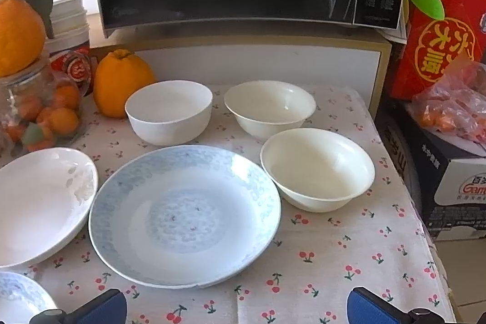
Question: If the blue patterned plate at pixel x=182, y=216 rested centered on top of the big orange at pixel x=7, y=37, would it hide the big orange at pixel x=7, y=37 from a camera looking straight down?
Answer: yes

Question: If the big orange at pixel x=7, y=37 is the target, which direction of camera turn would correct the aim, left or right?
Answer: left

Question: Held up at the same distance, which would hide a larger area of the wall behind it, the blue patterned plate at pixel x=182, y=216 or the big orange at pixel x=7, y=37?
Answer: the blue patterned plate

